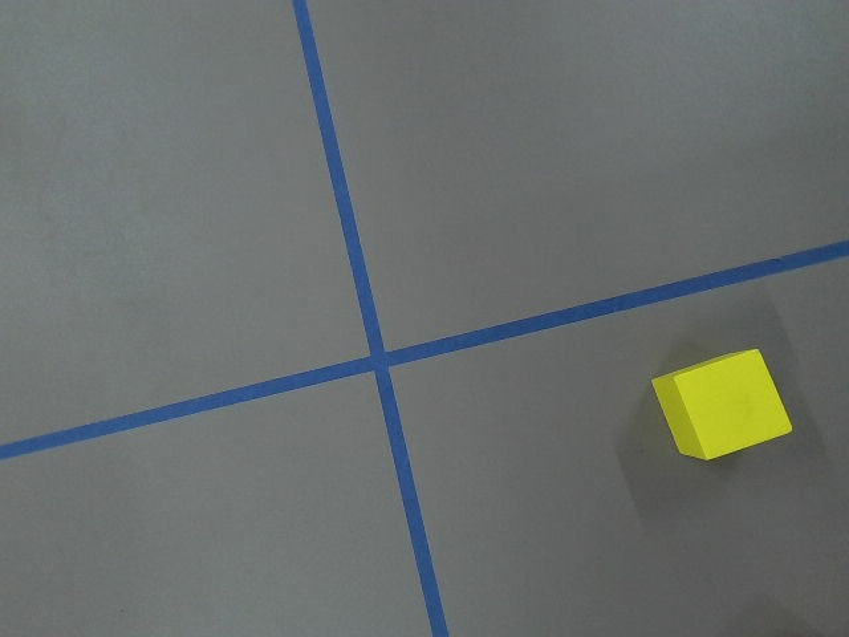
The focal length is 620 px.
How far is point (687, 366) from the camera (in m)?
0.392
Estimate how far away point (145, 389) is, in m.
0.428
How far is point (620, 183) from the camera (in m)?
0.413
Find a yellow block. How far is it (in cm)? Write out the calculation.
Location: (720, 404)
Opposite edges: (668, 423), (775, 387)
Apparent size = √((775 - 668)² + (423 - 387)²) = 113 px
Real size ≈ 6.5 cm
Depth = focal length × real size / apparent size = 620 × 6.5 / 113 = 35.7 cm
